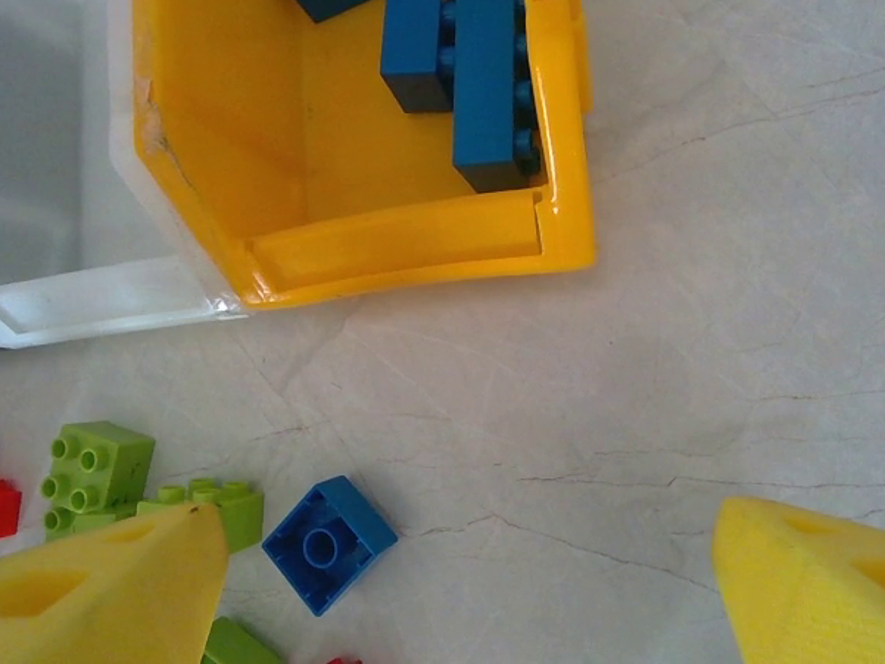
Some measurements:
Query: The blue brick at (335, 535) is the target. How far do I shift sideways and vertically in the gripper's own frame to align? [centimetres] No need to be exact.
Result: Left: 4 cm / down: 8 cm.
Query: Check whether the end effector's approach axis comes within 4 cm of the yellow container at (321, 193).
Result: No.
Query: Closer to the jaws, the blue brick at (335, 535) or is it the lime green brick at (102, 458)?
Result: The blue brick.
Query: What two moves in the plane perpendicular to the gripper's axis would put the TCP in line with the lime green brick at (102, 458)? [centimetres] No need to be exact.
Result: Left: 14 cm / down: 8 cm.
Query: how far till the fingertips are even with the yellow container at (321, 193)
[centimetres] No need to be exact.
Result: About 16 cm.
